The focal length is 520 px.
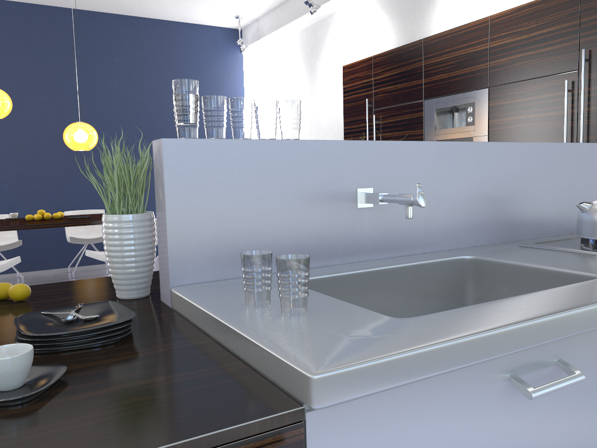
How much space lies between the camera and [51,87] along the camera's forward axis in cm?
689

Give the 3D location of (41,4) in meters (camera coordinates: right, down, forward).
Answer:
(-3.36, -2.87, 6.76)

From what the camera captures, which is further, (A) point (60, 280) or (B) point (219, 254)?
(A) point (60, 280)

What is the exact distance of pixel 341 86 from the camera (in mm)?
6462

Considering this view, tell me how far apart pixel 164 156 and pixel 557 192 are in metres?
1.65

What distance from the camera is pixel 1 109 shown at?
5203mm

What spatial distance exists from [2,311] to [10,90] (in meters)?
6.34

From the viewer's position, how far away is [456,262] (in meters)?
1.75

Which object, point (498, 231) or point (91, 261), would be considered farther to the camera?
point (91, 261)

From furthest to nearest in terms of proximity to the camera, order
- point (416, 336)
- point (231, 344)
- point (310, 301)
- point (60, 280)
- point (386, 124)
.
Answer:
point (60, 280), point (386, 124), point (310, 301), point (231, 344), point (416, 336)

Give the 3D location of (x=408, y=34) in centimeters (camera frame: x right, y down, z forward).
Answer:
(114, -196, 536)

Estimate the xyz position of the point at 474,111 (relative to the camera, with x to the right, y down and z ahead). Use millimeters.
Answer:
(1570, -1008, 4617)

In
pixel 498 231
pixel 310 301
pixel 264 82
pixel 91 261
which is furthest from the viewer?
pixel 264 82

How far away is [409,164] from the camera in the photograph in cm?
176

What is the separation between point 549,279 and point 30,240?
6895 mm

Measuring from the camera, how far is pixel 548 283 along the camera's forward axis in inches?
59.7

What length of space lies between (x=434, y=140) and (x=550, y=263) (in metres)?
3.68

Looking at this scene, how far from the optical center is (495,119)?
442 cm

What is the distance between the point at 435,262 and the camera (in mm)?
1701

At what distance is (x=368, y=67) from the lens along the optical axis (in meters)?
5.88

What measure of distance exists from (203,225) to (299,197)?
12.2 inches

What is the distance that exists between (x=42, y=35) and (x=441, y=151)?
6681 millimetres

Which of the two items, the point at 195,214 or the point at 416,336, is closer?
the point at 416,336
